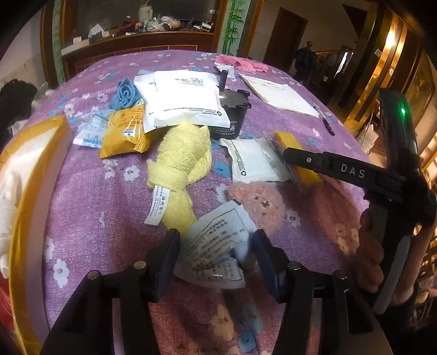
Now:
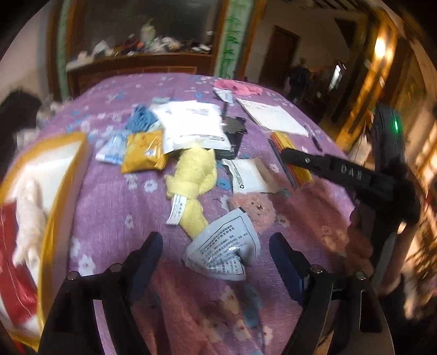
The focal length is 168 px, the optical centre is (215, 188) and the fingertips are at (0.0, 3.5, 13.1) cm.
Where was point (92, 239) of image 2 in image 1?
[66, 240]
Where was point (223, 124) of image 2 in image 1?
[221, 97]
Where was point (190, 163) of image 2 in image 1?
[175, 144]
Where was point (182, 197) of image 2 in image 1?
[164, 189]
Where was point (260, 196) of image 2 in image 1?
[266, 186]
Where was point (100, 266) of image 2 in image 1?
[73, 272]
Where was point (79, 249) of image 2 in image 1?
[53, 252]
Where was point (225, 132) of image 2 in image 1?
[223, 105]
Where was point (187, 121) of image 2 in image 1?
[176, 93]
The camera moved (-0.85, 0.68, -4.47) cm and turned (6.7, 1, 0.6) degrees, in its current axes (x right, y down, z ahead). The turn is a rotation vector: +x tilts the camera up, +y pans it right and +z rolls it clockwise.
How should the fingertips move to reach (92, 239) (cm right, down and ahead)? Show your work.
Match in image 1: (66, 240)
Lens distortion: too large to triangulate
Depth ≈ 14.2 cm
Right of the camera ≈ -13.5 cm
Down from the camera ≈ 5.7 cm
From the fingertips = (right, down, depth) - fingertips = (-13.5, 5.7, 14.2) - (0.0, 3.5, 13.1) = (-13.5, 2.2, 1.1) cm
Would closing now pinch that exact spot? no
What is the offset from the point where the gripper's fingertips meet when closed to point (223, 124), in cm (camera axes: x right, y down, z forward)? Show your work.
Match in image 1: (221, 97)
Lens distortion: too large to triangulate
Depth ≈ 24.3 cm
Right of the camera ≈ 1.2 cm
Down from the camera ≈ -9.7 cm
From the fingertips = (right, down, depth) - fingertips = (1.2, -9.7, 24.3) - (0.0, 3.5, 13.1) = (1.2, -13.2, 11.2) cm
Would closing now pinch that exact spot? no
